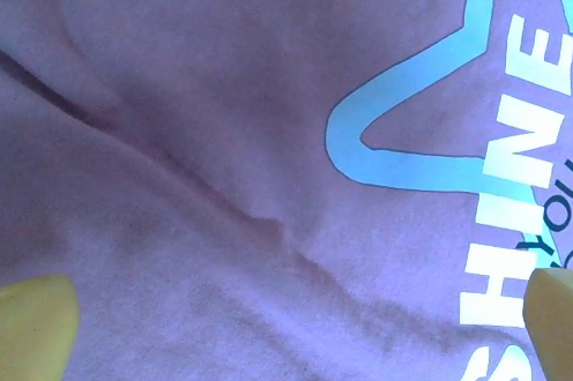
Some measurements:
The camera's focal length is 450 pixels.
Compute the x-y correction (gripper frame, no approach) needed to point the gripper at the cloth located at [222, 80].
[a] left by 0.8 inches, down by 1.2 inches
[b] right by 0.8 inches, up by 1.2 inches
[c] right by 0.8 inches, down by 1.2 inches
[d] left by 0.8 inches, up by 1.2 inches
[d] left by 0.8 inches, up by 1.2 inches
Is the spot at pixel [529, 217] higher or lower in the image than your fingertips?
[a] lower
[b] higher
[b] higher
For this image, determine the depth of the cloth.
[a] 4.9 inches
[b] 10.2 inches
[a] 4.9 inches
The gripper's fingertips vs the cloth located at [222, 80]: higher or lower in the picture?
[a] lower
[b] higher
[a] lower
